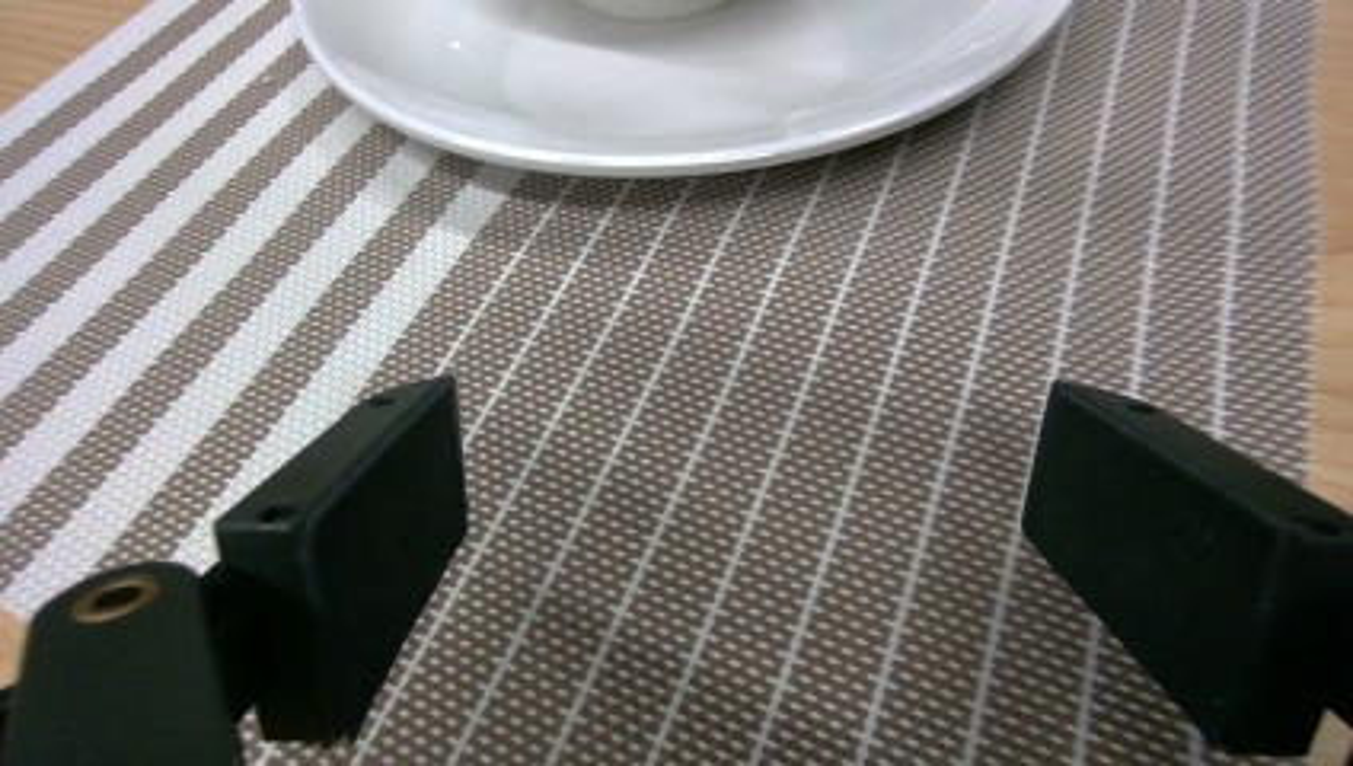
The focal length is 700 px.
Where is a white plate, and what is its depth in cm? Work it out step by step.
Position in the image: (671, 97)
Endpoints: (343, 89), (978, 89)
Size in pixels = 978 − 343 = 635 px
Real size ≈ 13.2 cm
Depth = focal length × real size / size in pixels = 700 × 13.2 / 635 = 14.6 cm
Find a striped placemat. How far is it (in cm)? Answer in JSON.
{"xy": [767, 432], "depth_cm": 11.9}
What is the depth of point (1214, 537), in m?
0.064
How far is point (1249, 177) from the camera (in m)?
0.138
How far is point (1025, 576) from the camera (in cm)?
10.3
